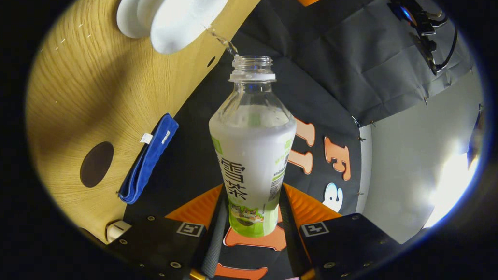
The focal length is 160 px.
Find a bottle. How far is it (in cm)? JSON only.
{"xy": [251, 124], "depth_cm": 7.9}
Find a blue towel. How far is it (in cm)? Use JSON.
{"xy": [167, 122], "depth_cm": 41.7}
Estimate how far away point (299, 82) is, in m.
0.894
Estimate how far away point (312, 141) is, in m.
0.774
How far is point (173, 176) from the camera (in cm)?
43.9
